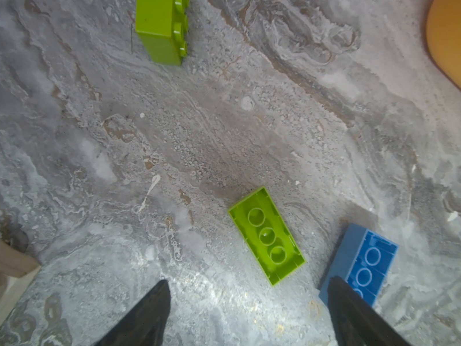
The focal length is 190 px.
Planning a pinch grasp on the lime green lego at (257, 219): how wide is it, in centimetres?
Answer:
Around 3 cm, I'd say.
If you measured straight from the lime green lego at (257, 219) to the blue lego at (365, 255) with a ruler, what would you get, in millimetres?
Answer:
Approximately 84 mm.
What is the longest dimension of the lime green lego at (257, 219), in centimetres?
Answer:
It measures roughly 6 cm.
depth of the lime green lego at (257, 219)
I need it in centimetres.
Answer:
About 14 cm from the camera.
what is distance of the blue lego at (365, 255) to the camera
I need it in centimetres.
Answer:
I'd say 14 cm.
